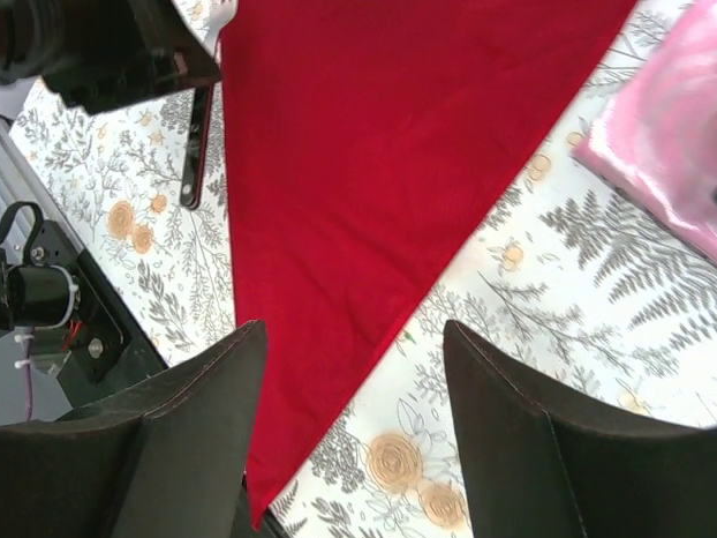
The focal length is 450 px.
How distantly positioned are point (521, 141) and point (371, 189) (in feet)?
0.356

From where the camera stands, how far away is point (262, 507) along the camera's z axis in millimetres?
345

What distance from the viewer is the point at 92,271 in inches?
18.84

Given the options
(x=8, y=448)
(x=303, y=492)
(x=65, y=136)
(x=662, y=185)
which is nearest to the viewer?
(x=8, y=448)

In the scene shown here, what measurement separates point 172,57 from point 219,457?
20.7 centimetres

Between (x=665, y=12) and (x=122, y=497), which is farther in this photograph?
(x=665, y=12)

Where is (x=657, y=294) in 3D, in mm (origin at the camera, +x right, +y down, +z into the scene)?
(169, 15, 254)

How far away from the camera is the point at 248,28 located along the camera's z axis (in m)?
0.405

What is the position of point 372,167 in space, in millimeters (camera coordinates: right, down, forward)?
(11, -75, 339)

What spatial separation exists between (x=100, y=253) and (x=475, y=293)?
0.391 metres

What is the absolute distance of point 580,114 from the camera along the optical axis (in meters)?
0.281

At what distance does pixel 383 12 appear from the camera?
0.347 m

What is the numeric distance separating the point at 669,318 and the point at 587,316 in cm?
4.1

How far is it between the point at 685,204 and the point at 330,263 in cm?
22.6

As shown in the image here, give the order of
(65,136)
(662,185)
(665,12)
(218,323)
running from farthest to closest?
1. (65,136)
2. (218,323)
3. (665,12)
4. (662,185)

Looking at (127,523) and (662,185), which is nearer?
(127,523)

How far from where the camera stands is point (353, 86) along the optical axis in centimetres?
35.3

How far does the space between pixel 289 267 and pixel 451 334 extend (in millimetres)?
241

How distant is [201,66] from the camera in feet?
0.919

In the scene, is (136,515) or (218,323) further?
(218,323)

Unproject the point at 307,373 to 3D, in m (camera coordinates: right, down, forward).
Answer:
(-0.039, 0.080, 0.348)

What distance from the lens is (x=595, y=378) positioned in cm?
26.4

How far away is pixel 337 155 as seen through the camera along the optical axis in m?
0.354
